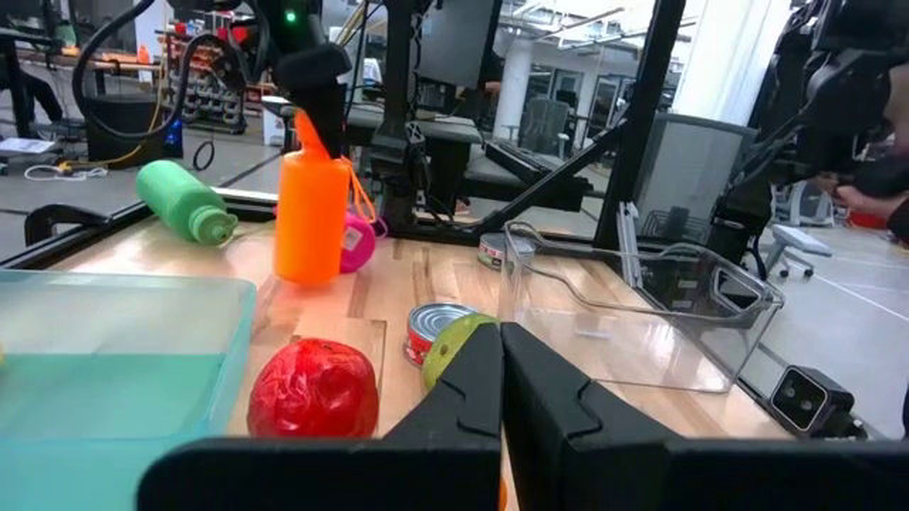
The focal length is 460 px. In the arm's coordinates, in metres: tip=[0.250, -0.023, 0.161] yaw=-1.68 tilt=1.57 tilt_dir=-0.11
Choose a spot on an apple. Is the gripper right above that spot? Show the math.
Apple: at (316, 386)
Going straight down, the gripper lands: below the picture
Gap right in the picture ≈ -0.078 m
Gap up in the picture ≈ 0.134 m
Picture right, in the arm's axes = (cos(yaw), sin(yaw)) = (cos(-1.68), sin(-1.68)) = (-0.109, -0.994)
Picture up, in the arm's axes = (-sin(yaw), cos(yaw)) = (0.994, -0.109)
Move = gap right · picture right + gap up · picture up = -0.078 · (-0.109, -0.994) + 0.134 · (0.994, -0.109) = (0.142, 0.063) m
New position = tip + move = (0.250, -0.023) + (0.142, 0.063) = (0.392, 0.040) m
Length of the move = √(0.142² + 0.063²) = 0.155 m
Lined up (within 0.02 m)? 0.155 ≥ 0.02, so no
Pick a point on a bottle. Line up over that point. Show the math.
Bottle: at (314, 199)
Going straight down, the gripper lands: below the picture
Gap right in the picture ≈ -0.154 m
Gap up in the picture ≈ 0.374 m
Picture right, in the arm's axes = (cos(yaw), sin(yaw)) = (cos(-1.68), sin(-1.68)) = (-0.109, -0.994)
Picture up, in the arm's axes = (-sin(yaw), cos(yaw)) = (0.994, -0.109)
Move = gap right · picture right + gap up · picture up = -0.154 · (-0.109, -0.994) + 0.374 · (0.994, -0.109) = (0.389, 0.112) m
New position = tip + move = (0.250, -0.023) + (0.389, 0.112) = (0.639, 0.089) m
Length of the move = √(0.389² + 0.112²) = 0.405 m
Lined up already (within 0.02 m)? 0.405 ≥ 0.02, so no
